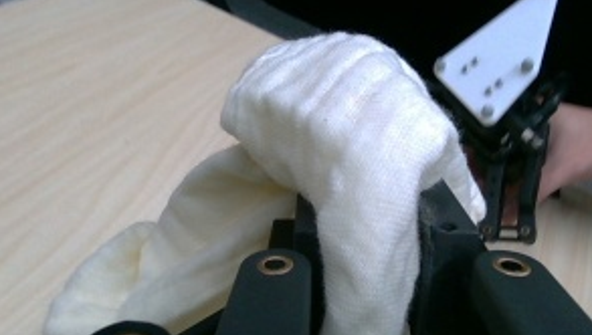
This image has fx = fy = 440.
1. Looking at this photo, what's the depth of the spot at x=411, y=182?
0.082 metres.
2. From where this photo was taken, how far away is the spot at x=483, y=283?
0.067 metres.
3. Identify the one closer to the camera: the spot at x=554, y=293 or the spot at x=298, y=166.
The spot at x=554, y=293.
4. How far are the spot at x=411, y=182 and the spot at x=354, y=329 from each other?
0.029 metres.
5. By how much does the camera's distance to the spot at x=588, y=237 exceed its distance to the spot at x=354, y=329?
0.268 metres.
6. Compute the norm of the vector from the spot at x=298, y=166 to the spot at x=483, y=283.
0.043 metres.
7. Estimate the camera's range to the spot at x=354, y=285.
0.077 metres.
